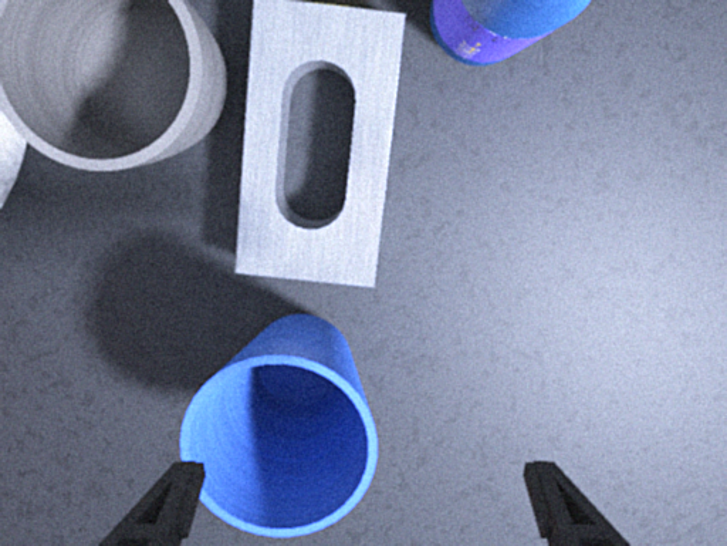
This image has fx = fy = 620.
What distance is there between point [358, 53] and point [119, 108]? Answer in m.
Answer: 0.113 metres
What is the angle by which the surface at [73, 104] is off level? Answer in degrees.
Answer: 84 degrees
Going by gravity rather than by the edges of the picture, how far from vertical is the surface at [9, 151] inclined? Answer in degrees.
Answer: 5 degrees
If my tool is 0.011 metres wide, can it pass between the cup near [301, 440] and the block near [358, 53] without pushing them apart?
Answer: yep
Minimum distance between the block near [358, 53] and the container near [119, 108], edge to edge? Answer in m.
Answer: 0.011 metres
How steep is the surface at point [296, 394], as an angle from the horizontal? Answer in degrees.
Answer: 0 degrees
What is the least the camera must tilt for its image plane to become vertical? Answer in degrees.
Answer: 78 degrees
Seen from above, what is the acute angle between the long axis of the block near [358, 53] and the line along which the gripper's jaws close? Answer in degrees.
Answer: 84 degrees
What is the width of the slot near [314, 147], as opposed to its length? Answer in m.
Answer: 0.030 metres
